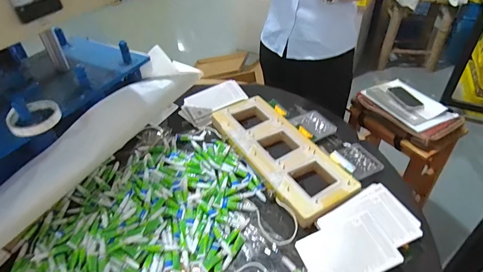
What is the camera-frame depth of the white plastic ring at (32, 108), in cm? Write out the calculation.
Edges: (7, 126), (61, 111)
True size across the line of sight ≈ 10.9 cm
Apparent size = √((61 − 7)² + (126 − 111)²) = 56 px
Focal length ≈ 320 px
Distance from the camera = focal length × true size ÷ apparent size = 320 × 10.9 ÷ 56 = 62.3 cm
